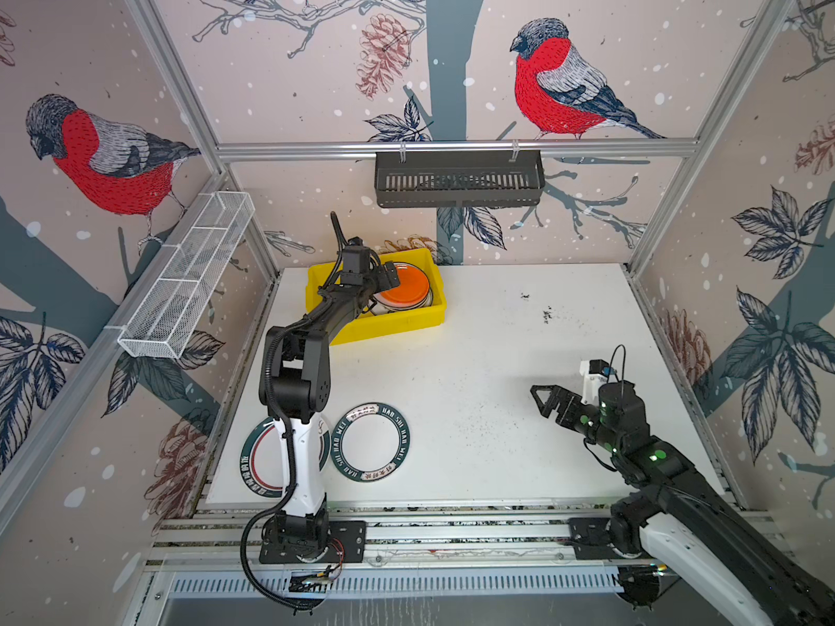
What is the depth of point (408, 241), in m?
1.23
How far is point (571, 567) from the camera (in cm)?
72.0
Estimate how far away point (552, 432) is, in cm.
88.3
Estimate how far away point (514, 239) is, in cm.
123.4
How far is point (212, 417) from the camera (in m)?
0.95
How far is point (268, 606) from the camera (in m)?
0.68
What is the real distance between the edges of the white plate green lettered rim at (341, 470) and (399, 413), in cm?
17.4
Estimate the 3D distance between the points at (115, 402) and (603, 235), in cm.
128.8
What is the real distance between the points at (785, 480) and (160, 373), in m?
1.27
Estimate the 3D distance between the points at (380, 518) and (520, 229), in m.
0.88
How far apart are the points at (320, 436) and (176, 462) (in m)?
0.30
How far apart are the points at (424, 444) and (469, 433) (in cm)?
10.9
